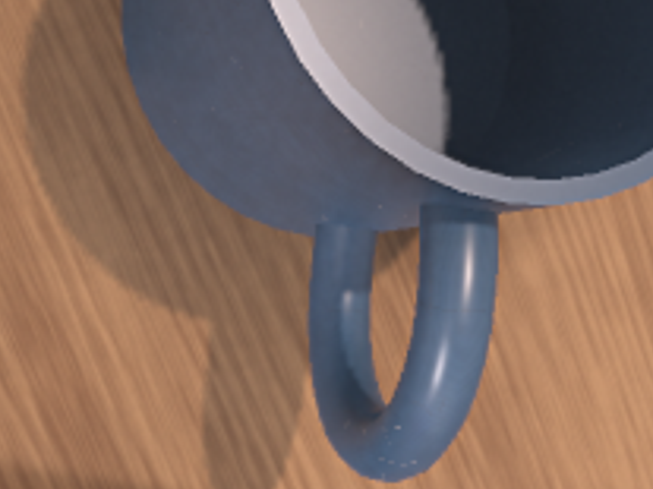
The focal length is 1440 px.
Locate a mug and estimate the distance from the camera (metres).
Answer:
[462,29], 0.253 metres

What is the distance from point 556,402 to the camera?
259mm

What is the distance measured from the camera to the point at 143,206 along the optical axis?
23.9 centimetres

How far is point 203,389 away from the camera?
241mm

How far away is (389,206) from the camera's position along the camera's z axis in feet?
0.63
